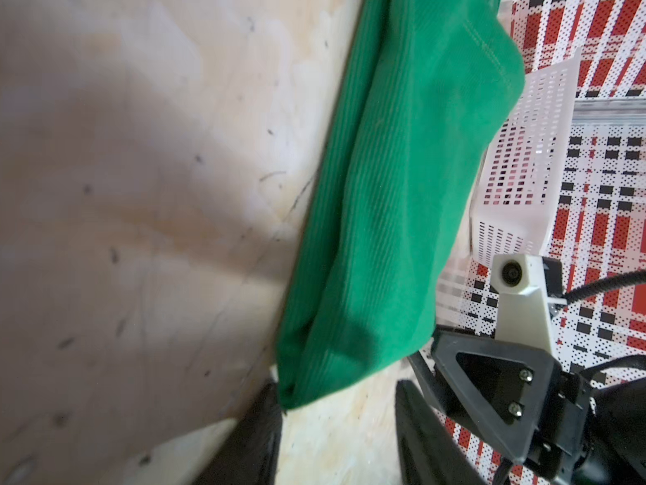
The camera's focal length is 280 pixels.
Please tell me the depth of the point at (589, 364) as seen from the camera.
Roughly 53.3 cm.
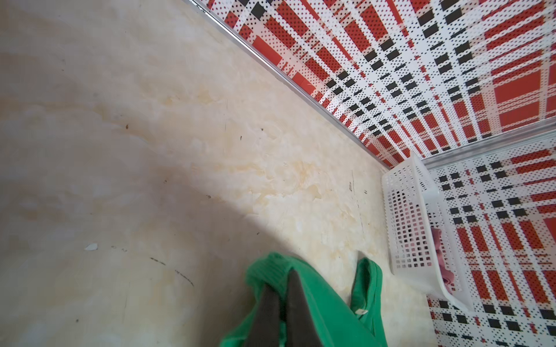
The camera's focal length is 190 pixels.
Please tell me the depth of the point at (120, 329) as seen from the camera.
Roughly 14.7 cm.
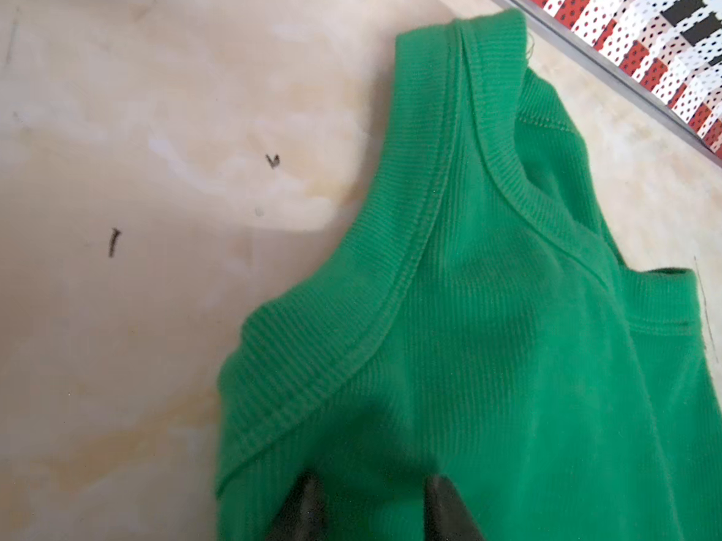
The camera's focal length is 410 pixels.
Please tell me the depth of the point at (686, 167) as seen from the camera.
Roughly 30.3 cm.
